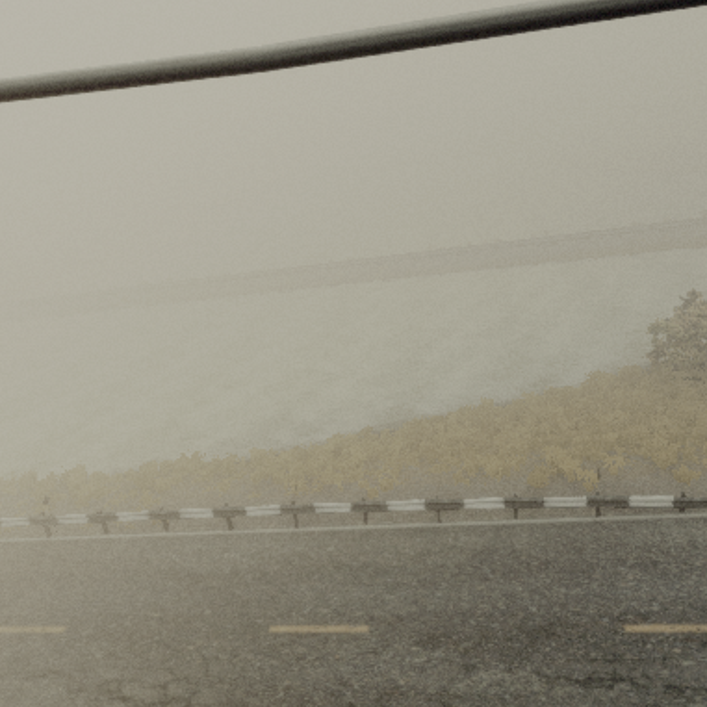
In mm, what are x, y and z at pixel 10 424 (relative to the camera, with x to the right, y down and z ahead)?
(-17388, 3459, 29395)

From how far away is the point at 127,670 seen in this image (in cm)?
1324

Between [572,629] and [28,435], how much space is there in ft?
81.9

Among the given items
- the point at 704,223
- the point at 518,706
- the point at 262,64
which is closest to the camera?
the point at 262,64

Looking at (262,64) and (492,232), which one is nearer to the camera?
(262,64)

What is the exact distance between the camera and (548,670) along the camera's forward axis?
12.0m

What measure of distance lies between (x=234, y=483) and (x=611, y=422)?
1271cm

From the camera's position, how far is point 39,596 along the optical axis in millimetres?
15805

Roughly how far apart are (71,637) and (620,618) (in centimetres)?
1227

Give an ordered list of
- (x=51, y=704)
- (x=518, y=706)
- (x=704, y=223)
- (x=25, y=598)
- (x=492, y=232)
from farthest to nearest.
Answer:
(x=492, y=232) → (x=704, y=223) → (x=25, y=598) → (x=51, y=704) → (x=518, y=706)

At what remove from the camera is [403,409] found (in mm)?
24384

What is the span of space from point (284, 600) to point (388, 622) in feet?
8.56

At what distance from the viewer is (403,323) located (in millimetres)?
34903

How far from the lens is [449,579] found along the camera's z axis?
14519mm

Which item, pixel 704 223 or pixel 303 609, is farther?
pixel 704 223

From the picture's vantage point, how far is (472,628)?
13.1 m

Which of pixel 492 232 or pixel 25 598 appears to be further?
pixel 492 232
